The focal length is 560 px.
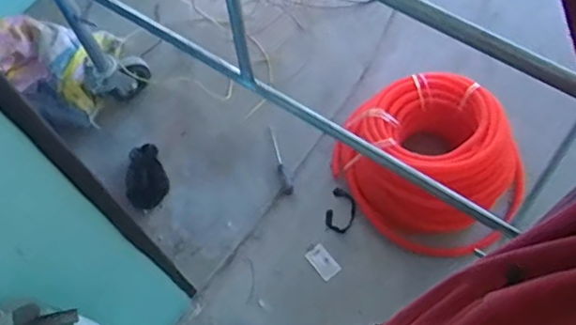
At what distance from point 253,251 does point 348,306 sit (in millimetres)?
291

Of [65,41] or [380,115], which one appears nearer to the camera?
[380,115]

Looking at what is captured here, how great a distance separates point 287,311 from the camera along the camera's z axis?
1.465 metres

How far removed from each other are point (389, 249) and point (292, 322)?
1.047 feet

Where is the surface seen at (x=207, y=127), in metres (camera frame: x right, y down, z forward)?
(-0.242, -0.106, 1.695)

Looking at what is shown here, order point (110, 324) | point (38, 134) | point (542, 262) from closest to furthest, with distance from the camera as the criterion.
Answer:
point (542, 262) → point (38, 134) → point (110, 324)

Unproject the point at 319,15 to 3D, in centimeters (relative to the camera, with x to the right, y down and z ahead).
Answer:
(10.0, -46.9, 179.6)

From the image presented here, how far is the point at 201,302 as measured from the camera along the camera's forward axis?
4.848ft

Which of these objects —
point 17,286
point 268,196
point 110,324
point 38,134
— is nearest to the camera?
point 38,134

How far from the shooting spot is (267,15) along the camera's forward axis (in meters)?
1.864

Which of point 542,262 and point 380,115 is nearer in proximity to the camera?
point 542,262

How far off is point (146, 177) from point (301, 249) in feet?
1.528

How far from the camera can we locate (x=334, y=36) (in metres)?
1.738

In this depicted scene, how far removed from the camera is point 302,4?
1796 mm

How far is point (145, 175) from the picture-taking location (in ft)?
5.040

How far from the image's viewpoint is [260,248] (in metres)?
1.529

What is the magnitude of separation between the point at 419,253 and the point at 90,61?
1.060 meters

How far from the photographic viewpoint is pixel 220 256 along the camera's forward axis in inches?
60.02

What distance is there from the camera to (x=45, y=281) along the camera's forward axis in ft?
4.347

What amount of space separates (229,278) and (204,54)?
2.099ft

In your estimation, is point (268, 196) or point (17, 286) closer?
point (17, 286)

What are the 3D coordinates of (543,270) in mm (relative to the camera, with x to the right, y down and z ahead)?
(127, 53, 280)

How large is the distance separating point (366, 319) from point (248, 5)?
3.517ft
